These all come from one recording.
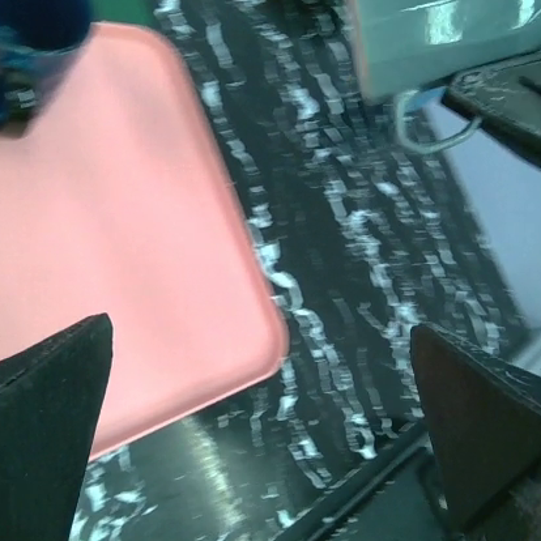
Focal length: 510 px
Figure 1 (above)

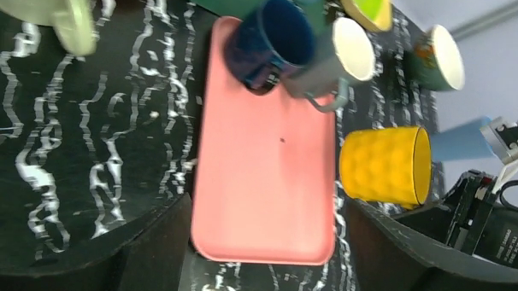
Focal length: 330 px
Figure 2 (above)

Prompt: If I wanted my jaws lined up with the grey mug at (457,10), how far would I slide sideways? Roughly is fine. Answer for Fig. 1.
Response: 4in to the right

